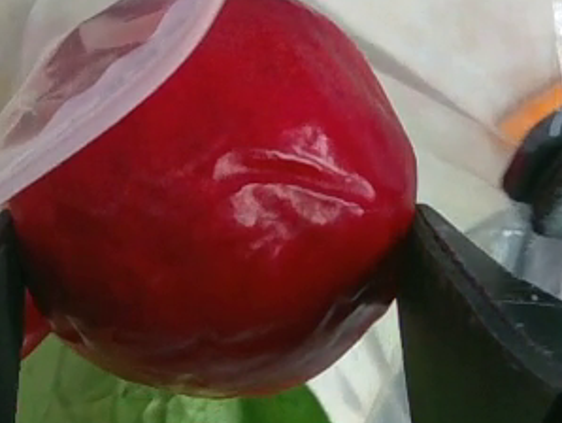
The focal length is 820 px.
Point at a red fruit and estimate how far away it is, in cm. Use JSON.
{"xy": [215, 227], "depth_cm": 11.1}
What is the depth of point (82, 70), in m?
0.12
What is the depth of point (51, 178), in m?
0.12
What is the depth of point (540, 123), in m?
0.12
